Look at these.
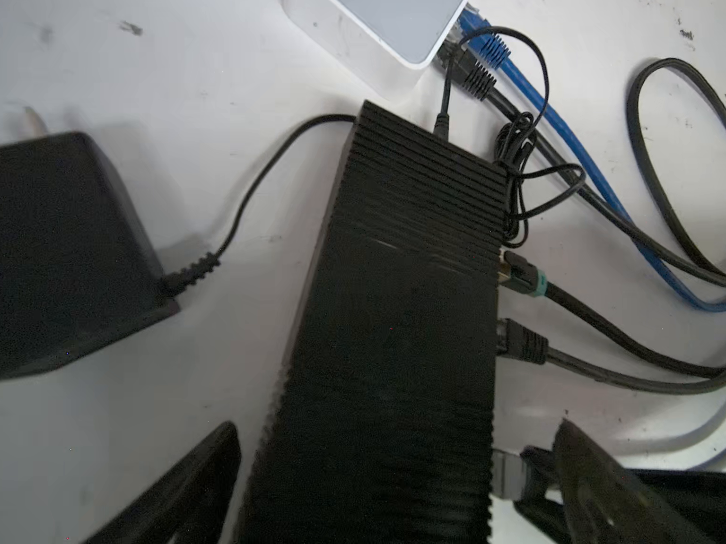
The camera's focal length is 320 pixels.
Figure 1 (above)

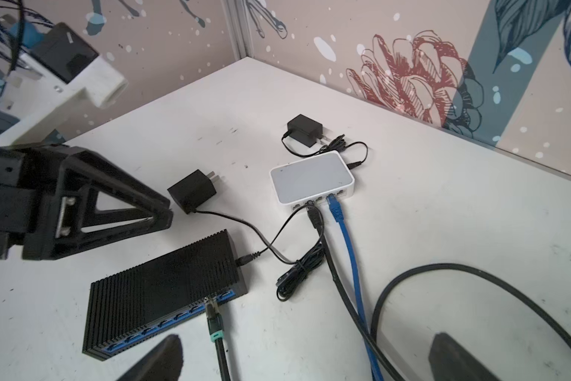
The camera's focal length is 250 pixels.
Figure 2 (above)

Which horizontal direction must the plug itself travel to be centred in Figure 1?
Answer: left
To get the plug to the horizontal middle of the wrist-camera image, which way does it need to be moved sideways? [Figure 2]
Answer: right
